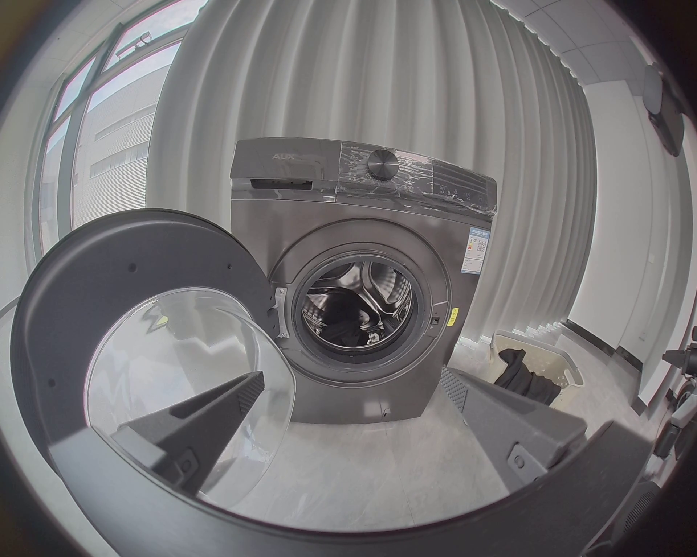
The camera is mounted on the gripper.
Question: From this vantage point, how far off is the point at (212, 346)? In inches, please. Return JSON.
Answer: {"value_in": 7.9}

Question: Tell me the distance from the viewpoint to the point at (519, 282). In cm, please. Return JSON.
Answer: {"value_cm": 104.5}

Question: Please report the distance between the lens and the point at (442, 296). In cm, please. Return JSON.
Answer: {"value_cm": 43.5}

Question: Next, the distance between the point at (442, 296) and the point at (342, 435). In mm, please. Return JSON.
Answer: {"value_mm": 572}

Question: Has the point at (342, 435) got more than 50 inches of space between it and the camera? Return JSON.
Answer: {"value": false}

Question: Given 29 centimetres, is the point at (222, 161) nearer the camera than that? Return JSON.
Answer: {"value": false}

